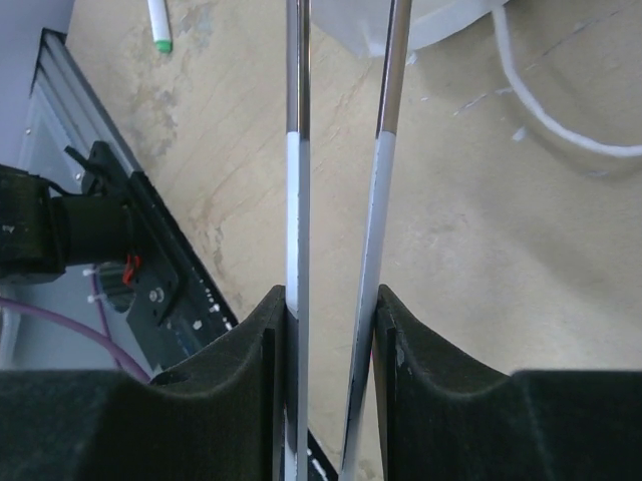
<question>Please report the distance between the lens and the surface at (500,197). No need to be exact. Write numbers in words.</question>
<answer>Two hundred three millimetres.</answer>
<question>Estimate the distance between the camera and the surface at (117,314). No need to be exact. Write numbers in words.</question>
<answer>Four hundred sixty-three millimetres.</answer>
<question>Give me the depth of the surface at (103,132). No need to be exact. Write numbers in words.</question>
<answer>Four hundred sixty millimetres.</answer>
